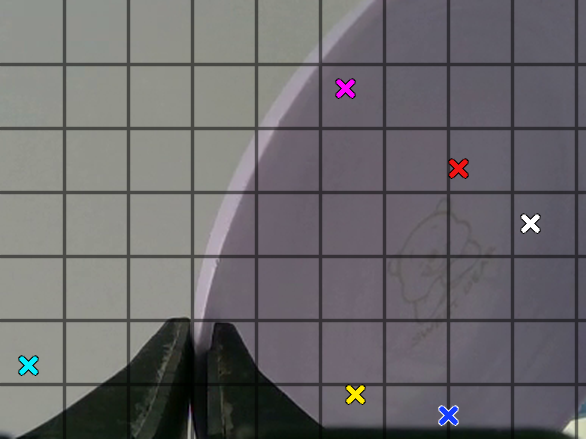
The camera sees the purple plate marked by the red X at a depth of 16.9 centimetres.
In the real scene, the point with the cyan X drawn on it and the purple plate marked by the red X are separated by 27.6 centimetres, point to point.
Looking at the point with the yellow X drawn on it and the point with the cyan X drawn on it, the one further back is the point with the cyan X drawn on it.
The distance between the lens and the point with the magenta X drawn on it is 13.5 centimetres.
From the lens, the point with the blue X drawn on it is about 20.1 centimetres away.
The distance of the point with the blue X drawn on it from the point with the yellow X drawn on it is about 4.0 centimetres.
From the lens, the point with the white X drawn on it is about 19.2 centimetres away.
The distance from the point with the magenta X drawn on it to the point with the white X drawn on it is 8.9 centimetres.
